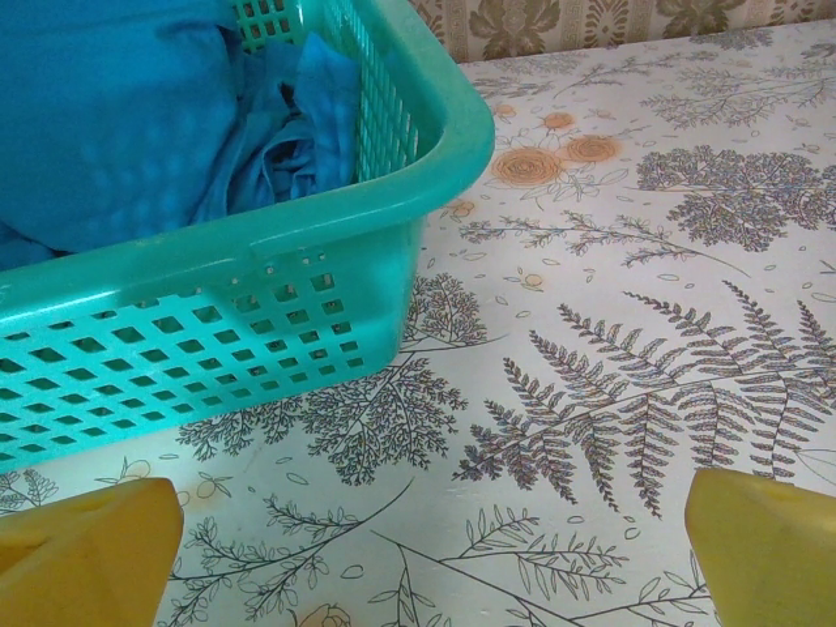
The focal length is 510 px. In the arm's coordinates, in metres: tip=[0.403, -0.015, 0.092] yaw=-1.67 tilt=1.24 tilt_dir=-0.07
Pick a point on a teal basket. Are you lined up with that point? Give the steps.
Teal basket: at (271, 303)
Where the gripper would land, going straight down: (459, 613)
Gap right in the picture ≈ -0.044 m
Gap up in the picture ≈ 0.060 m
Picture right, in the arm's axes = (cos(yaw), sin(yaw)) = (cos(-1.67), sin(-1.67)) = (-0.099, -0.995)
Picture up, in the arm's axes = (-sin(yaw), cos(yaw)) = (0.995, -0.099)
Move = gap right * picture right + gap up * picture up = -0.044 * (-0.099, -0.995) + 0.060 * (0.995, -0.099) = (0.064, 0.038) m
New position = tip + move = (0.403, -0.015) + (0.064, 0.038) = (0.467, 0.023) m
Distance to move = sqrt(0.064^2 + 0.038^2) = 0.074 m
Lined up (within 0.02 m)? 0.074 >= 0.02, so no
